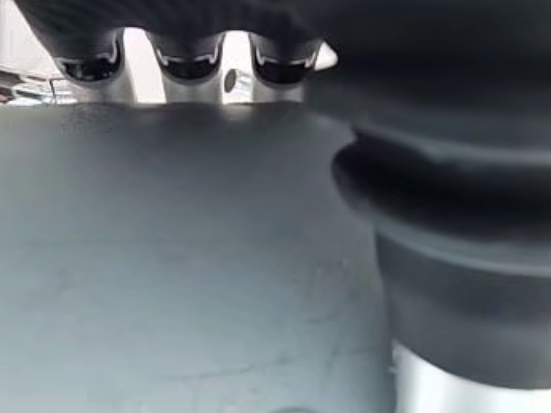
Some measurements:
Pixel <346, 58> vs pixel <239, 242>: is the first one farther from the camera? no
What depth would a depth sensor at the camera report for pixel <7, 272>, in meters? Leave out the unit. 0.089
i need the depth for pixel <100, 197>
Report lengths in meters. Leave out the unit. 0.093
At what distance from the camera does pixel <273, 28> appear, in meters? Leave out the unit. 0.089
